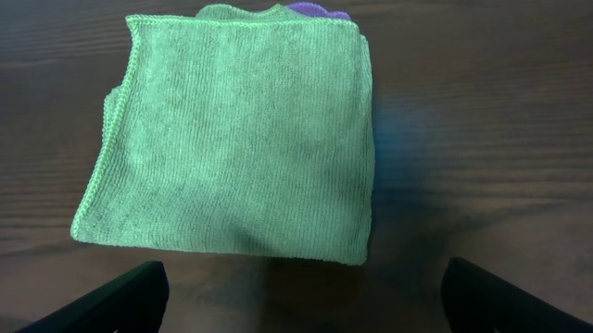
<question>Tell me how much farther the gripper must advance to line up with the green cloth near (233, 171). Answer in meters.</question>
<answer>approx. 0.069 m</answer>
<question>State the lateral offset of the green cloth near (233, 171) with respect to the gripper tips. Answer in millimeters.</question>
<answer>left 33 mm</answer>
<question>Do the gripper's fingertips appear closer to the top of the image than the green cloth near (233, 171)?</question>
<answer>no</answer>
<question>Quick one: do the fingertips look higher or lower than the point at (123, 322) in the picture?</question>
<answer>higher</answer>
